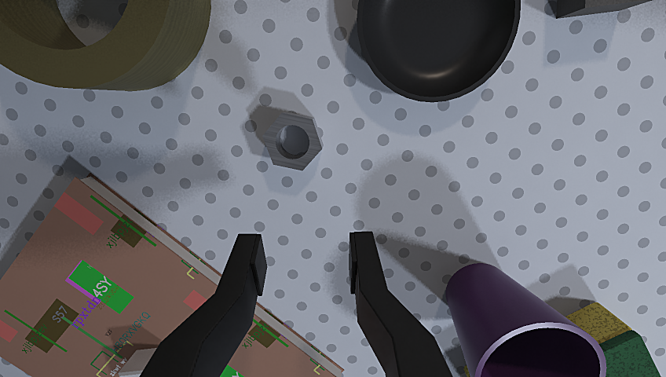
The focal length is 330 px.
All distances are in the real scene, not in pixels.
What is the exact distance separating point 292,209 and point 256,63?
0.097 m

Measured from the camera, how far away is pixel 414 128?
0.212 m

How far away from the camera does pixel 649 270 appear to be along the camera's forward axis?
0.235 metres

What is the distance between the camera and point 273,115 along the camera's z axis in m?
0.211

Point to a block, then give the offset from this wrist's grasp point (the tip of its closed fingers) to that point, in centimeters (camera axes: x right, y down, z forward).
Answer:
(137,363), offset (-12.5, 9.5, 8.8)

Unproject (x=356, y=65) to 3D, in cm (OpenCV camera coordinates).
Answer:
(1.4, -7.6, 20.3)

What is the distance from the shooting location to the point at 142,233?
0.720ft

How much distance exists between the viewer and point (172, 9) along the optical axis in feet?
0.512

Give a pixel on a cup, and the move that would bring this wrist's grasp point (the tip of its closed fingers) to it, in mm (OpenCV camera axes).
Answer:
[510,313], offset (103, 39, 30)

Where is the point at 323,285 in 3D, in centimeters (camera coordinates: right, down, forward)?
(-0.7, 7.2, 24.3)

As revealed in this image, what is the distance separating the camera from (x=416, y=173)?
0.721 ft

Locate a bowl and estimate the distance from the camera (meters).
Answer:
[436,43], 0.195 meters

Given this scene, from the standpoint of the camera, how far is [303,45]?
20.0cm

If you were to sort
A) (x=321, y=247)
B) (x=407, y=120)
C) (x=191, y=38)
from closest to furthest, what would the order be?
(x=191, y=38)
(x=407, y=120)
(x=321, y=247)

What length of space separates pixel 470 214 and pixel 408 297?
0.076 m

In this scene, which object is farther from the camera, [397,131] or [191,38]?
[397,131]

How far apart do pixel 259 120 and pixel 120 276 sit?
5.76 inches

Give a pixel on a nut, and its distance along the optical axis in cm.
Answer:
[281, 152], 20.5 cm

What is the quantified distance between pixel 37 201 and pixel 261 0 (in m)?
0.207

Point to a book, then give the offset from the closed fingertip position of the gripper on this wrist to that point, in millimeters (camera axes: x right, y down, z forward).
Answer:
[122, 296], offset (-138, 50, 92)

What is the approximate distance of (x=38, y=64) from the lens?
0.160m

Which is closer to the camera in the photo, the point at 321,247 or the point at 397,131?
the point at 397,131
